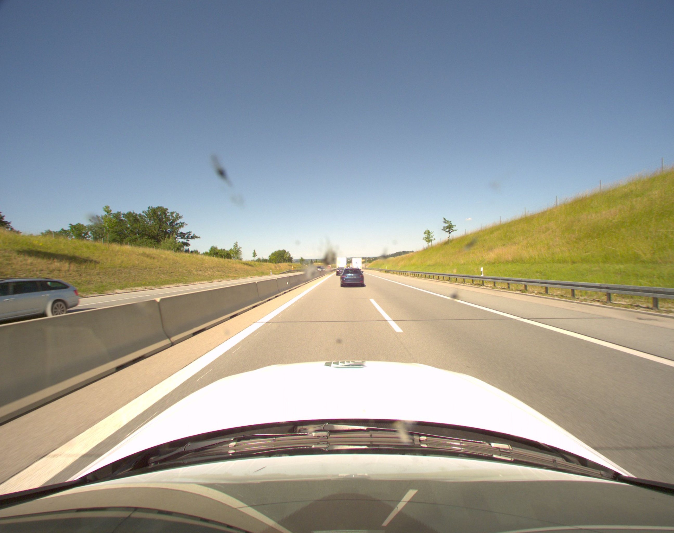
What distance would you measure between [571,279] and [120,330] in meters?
17.3

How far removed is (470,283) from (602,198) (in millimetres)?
14095

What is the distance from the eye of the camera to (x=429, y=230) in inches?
2126

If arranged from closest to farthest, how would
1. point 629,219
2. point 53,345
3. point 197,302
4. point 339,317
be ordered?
point 53,345, point 197,302, point 339,317, point 629,219

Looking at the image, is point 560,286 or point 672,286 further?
point 560,286

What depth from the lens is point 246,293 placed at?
32.8 feet

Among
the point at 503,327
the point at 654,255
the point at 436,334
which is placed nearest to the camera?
the point at 436,334

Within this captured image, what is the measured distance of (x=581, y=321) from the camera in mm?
6627

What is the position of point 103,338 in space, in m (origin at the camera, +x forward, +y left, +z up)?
(4.01, 3.78, -1.15)

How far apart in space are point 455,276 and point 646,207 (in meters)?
11.7

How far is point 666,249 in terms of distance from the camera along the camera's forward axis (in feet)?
34.4

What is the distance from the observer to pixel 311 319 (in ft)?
24.2

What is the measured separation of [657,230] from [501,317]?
12.1 m

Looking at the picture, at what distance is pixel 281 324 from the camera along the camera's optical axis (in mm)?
6702

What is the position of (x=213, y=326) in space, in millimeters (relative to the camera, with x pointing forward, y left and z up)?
(6935, 3523, -1660)

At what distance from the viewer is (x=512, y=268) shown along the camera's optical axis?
18.2m

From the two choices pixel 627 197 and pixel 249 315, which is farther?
pixel 627 197

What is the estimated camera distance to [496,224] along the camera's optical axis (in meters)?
36.6

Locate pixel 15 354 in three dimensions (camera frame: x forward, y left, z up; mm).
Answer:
(2938, 3799, -1023)

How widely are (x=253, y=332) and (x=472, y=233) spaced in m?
43.2

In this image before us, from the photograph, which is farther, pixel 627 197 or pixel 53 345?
pixel 627 197

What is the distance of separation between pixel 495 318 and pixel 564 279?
908 centimetres

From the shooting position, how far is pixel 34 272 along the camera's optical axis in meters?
18.0
